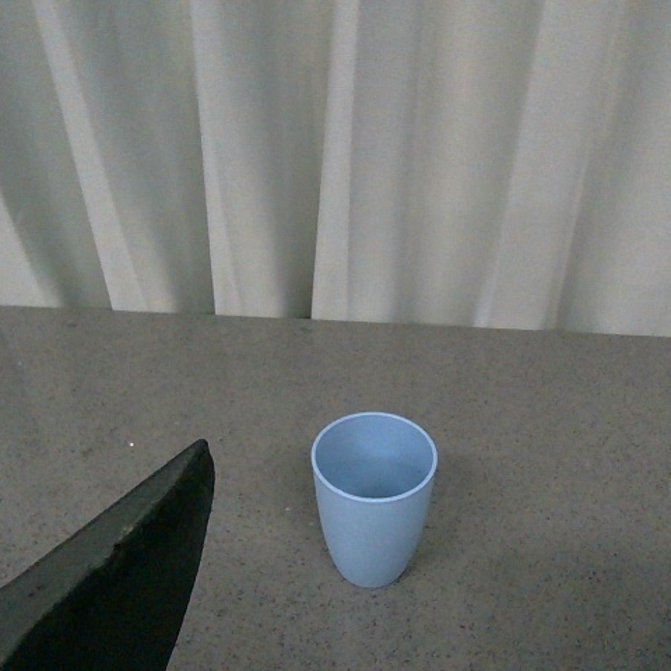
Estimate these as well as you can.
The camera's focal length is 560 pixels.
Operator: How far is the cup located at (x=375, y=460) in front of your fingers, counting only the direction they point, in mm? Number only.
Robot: 223
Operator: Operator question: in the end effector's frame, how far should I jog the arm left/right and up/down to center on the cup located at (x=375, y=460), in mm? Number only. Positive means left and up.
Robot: [+17, -199]
